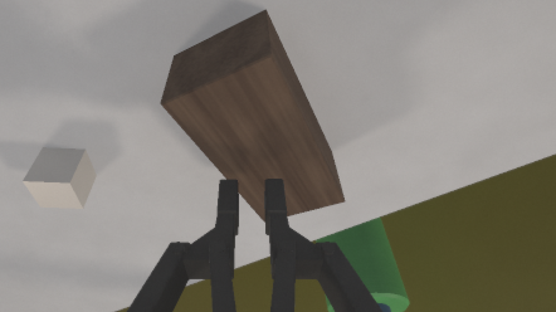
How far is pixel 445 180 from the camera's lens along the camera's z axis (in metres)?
0.25

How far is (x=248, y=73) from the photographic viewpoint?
0.12 metres

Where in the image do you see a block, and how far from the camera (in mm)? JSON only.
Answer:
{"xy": [253, 116], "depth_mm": 135}

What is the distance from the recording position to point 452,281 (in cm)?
55.6

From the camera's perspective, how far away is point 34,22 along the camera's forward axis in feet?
0.43

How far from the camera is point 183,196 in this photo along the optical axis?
242 mm

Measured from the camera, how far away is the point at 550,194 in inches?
21.46

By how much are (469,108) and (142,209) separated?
23.5 centimetres

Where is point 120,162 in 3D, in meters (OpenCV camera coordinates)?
(-0.109, 0.005, 0.207)

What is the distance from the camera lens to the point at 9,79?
6.00 inches

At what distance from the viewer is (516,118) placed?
0.680 ft

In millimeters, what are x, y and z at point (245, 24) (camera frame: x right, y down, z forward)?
(-15, -59, 139)
